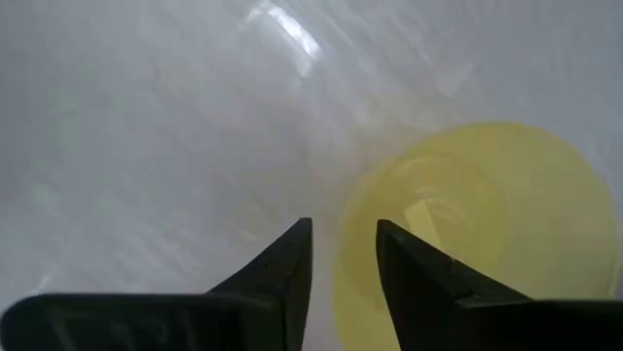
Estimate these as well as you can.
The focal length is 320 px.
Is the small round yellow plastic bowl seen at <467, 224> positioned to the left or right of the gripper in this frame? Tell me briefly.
My answer: right.
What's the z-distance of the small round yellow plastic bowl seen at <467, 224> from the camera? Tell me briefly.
The depth is 0.160 m.
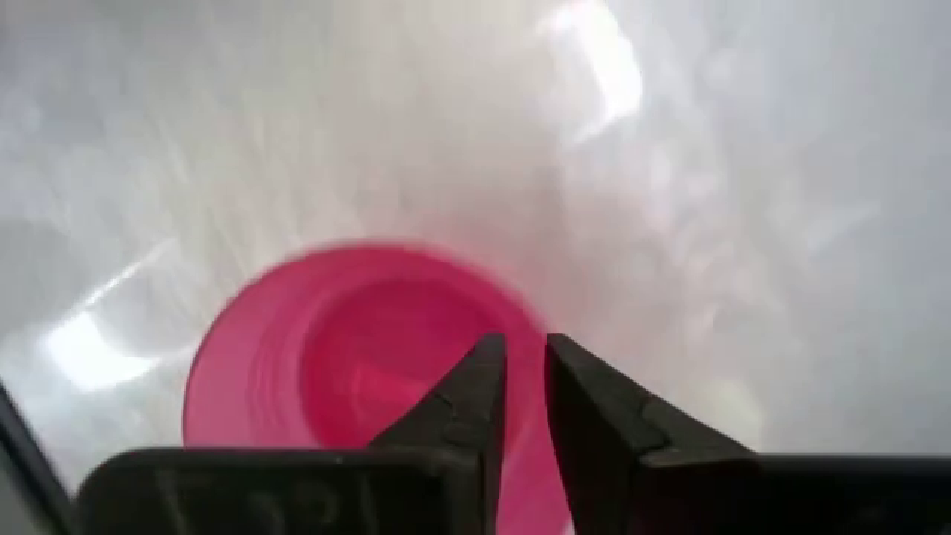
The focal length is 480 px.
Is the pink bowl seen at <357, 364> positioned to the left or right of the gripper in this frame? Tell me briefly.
My answer: left.
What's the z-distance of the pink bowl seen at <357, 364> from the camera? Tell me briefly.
The depth is 0.178 m.
